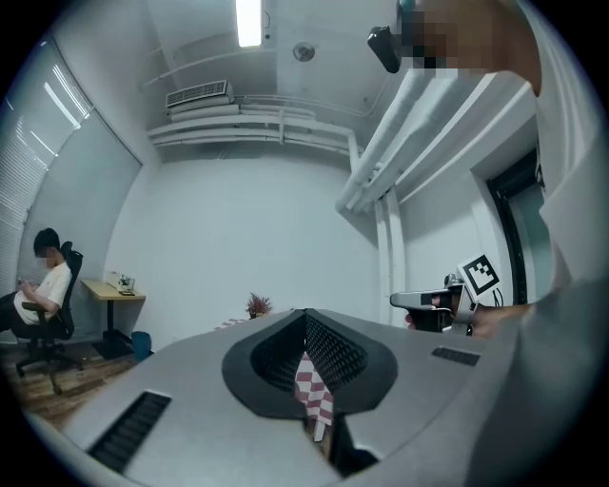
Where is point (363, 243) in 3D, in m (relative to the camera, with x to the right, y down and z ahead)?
(0.662, 0.015, 1.515)

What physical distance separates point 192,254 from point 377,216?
189.2 cm

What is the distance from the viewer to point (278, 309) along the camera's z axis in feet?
4.019

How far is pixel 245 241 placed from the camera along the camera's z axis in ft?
4.491

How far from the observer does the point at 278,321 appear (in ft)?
0.295

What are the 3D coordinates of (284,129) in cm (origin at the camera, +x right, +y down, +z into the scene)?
(-21.7, -128.7, 139.9)

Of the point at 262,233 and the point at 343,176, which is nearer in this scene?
the point at 262,233

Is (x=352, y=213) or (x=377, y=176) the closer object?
(x=377, y=176)

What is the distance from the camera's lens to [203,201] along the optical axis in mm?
1443

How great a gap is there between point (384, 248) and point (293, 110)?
177.0cm

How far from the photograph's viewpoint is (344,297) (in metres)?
1.324

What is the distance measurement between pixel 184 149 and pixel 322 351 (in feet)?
9.529

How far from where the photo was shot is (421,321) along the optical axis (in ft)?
0.592

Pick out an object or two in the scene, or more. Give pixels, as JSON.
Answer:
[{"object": "ceiling lamp", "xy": [249, 21]}]

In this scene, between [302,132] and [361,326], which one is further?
[302,132]

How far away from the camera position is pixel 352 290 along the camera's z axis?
4.432 ft

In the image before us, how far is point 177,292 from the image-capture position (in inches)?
44.70

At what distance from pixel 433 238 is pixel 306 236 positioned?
111.1 cm
